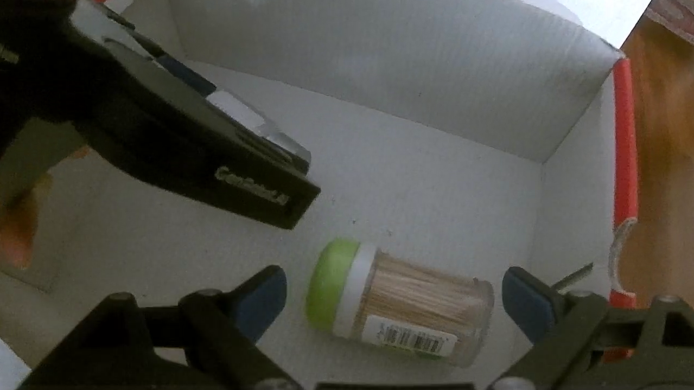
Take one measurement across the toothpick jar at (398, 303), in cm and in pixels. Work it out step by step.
Real size ~ 4.0 cm
Edge pixels: (386, 348), (410, 263)
Size in pixels = sqrt((410 - 386)**2 + (348 - 263)**2) = 88 px
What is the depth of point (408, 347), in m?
0.169
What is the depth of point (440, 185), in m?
0.249
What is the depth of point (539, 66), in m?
0.201
